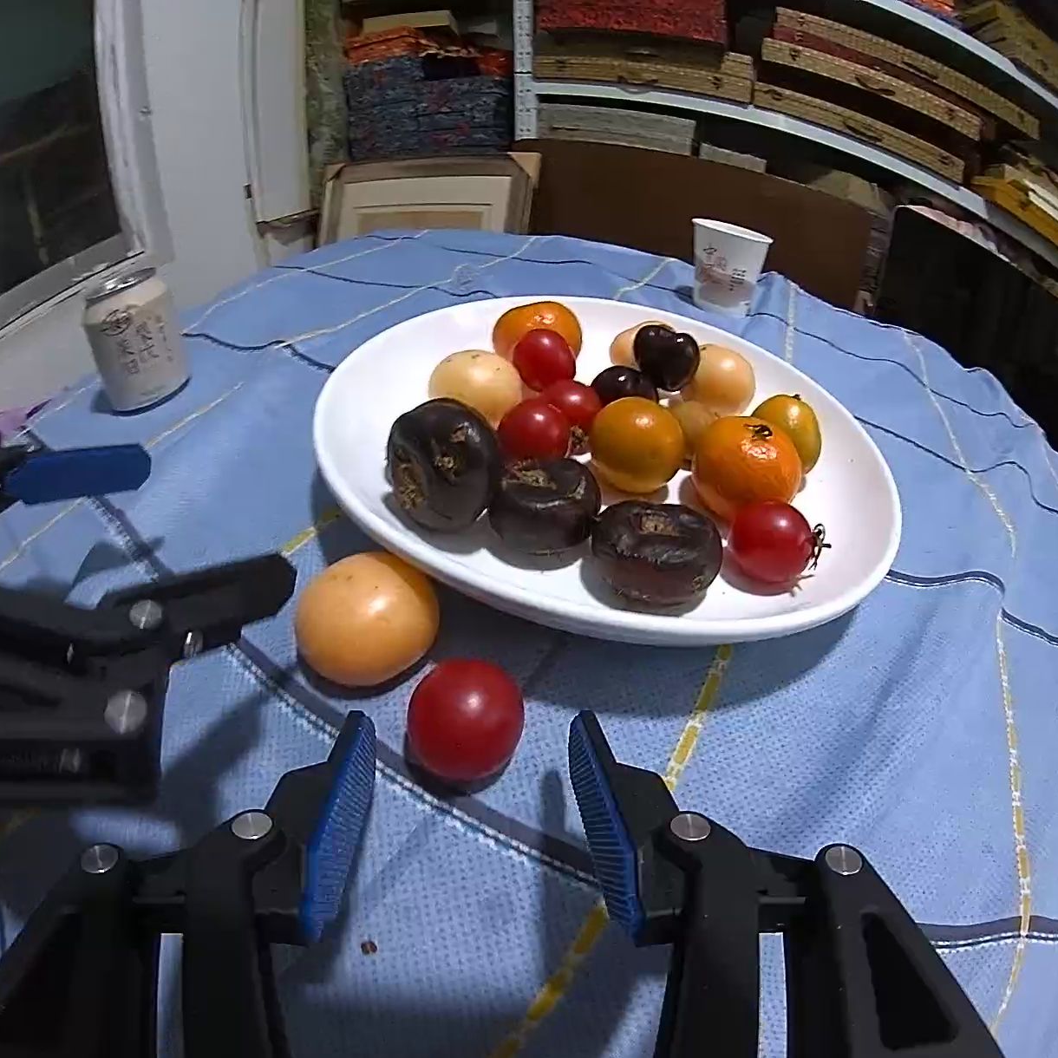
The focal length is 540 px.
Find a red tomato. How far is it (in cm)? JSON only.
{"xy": [468, 705], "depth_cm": 13.0}
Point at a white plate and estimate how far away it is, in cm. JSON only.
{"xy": [849, 494], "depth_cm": 19.5}
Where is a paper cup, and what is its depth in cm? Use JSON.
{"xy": [728, 255], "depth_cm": 35.3}
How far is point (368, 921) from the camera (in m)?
0.114
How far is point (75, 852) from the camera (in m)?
0.116
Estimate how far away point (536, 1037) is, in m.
0.092
